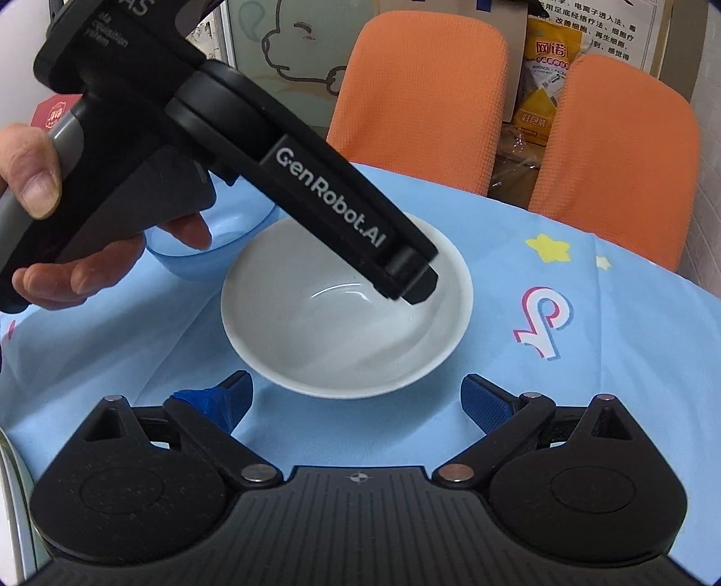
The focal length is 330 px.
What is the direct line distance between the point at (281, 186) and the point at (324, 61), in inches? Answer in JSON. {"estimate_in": 55.0}
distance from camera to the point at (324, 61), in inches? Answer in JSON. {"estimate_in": 44.3}
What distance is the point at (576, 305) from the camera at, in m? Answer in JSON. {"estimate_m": 0.203}
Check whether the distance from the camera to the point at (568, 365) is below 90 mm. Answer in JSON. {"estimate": false}
